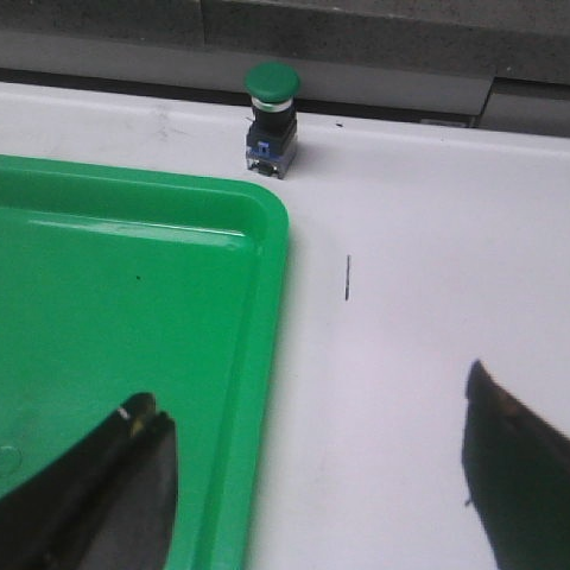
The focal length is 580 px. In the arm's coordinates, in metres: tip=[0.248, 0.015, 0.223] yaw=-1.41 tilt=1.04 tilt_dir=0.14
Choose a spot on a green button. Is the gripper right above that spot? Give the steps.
Green button: at (272, 82)
Where the gripper would land: below the picture
Gap right in the picture ≈ -0.021 m
Gap up in the picture ≈ 0.300 m
Picture right, in the arm's axes = (cos(yaw), sin(yaw)) = (cos(-1.41), sin(-1.41)) = (0.160, -0.987)
Picture up, in the arm's axes = (-sin(yaw), cos(yaw)) = (0.987, 0.160)
Move = gap right × picture right + gap up × picture up = -0.021 × (0.160, -0.987) + 0.300 × (0.987, 0.160) = (0.293, 0.069) m
New position = tip + move = (0.248, 0.015) + (0.293, 0.069) = (0.541, 0.084) m
Distance to move = √(0.293² + 0.069²) = 0.301 m
Lined up (within 0.02 m)? 0.301 ≥ 0.02, so no
